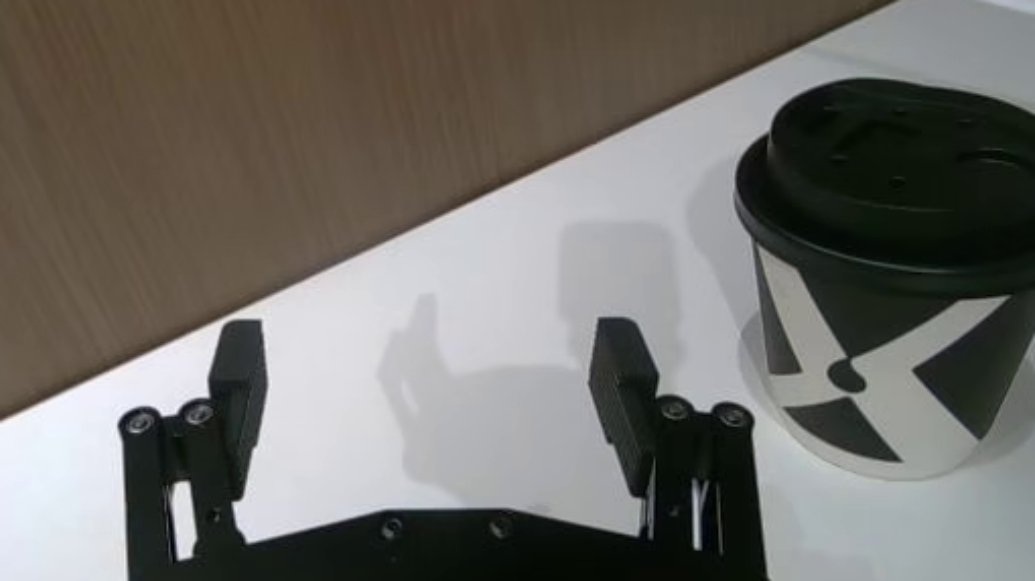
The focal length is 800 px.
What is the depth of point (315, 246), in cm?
41.8
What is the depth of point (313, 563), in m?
0.120
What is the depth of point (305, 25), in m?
0.368
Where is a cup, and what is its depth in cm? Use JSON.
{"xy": [900, 277], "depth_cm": 20.0}
